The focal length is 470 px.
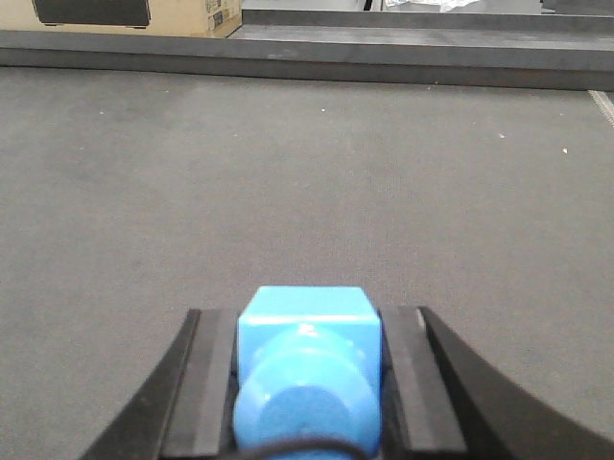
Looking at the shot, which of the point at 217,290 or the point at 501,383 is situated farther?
the point at 217,290

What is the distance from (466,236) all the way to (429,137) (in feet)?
0.789

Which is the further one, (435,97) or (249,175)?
(435,97)

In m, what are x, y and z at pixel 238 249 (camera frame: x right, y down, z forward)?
(-0.085, 0.044, 0.598)

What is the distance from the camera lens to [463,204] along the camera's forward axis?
0.659 m

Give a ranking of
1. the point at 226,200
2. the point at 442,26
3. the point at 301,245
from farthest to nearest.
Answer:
the point at 442,26 → the point at 226,200 → the point at 301,245

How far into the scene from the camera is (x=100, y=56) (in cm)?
99.7

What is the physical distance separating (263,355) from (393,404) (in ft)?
0.089

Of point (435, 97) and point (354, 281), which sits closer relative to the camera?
point (354, 281)

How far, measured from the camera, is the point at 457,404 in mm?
82

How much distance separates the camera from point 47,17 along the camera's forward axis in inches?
38.33

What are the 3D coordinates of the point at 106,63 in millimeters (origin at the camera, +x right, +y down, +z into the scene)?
(-421, -319, 1007)

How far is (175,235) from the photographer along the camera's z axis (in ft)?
2.039

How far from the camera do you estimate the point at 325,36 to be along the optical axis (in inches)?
41.73

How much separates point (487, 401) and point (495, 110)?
864mm

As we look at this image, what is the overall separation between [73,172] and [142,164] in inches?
4.03

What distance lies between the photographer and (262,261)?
582 millimetres

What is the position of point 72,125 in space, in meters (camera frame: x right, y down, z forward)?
(-0.413, -0.159, 0.846)

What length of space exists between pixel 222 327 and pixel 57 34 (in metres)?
1.078

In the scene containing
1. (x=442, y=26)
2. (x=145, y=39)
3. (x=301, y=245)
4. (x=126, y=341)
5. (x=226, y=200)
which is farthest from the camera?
(x=442, y=26)

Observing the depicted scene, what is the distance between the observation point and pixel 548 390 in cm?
45.1

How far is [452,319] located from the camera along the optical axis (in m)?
0.511

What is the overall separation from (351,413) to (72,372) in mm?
461
